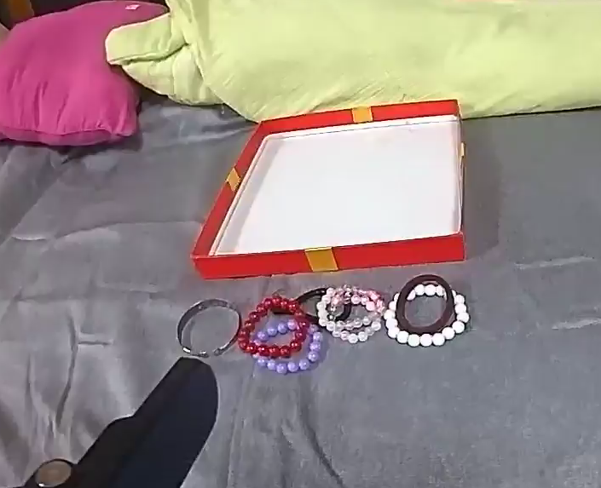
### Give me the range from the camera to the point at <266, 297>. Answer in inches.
It's about 19.0 in away.

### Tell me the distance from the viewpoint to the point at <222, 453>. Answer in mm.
The camera is 379 mm from the point at <222, 453>.

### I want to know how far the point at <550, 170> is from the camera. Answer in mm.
The depth is 514 mm.

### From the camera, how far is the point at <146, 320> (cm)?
Somewhere near 49.8 cm.

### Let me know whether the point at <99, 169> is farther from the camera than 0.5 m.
Yes.

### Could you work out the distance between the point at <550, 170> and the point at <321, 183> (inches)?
Roughly 10.1 in in a straight line.

